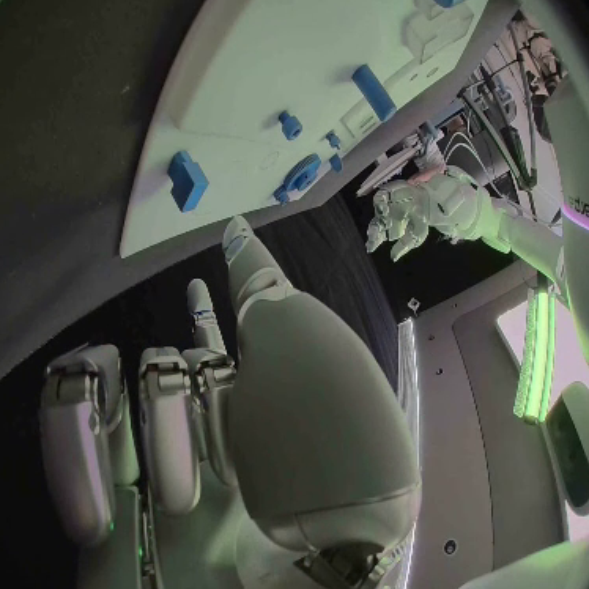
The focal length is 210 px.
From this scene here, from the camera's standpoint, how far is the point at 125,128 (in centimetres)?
7.4

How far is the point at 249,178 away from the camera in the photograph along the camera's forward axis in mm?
211

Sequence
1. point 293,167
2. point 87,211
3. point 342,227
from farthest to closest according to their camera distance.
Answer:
point 342,227
point 293,167
point 87,211

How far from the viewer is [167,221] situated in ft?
0.52

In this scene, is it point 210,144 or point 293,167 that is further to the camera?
point 293,167

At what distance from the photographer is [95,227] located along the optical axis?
10.2 centimetres

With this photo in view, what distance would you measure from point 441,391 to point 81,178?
2.20m

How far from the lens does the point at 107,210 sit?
0.10 metres

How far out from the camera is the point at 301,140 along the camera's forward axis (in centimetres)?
21.7

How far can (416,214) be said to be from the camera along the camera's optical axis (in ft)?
1.24

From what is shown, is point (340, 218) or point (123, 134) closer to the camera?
point (123, 134)

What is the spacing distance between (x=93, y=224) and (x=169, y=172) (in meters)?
0.06

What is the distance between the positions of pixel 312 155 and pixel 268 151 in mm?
107

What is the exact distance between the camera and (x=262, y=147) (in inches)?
6.88

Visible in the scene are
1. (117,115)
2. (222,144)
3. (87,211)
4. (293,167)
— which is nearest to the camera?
(117,115)

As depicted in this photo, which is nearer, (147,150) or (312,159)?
(147,150)

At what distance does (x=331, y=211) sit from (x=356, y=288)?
2.147 feet

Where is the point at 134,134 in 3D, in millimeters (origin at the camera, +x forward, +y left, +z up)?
(81, 80, 73)

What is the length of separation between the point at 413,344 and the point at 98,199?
8.967ft

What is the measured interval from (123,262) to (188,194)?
0.381ft

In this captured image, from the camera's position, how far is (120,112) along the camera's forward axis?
6.5cm

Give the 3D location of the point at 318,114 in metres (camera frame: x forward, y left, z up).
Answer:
(0.185, -0.029, 0.141)

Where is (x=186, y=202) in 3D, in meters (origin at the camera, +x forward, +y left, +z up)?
(0.114, 0.063, 0.047)
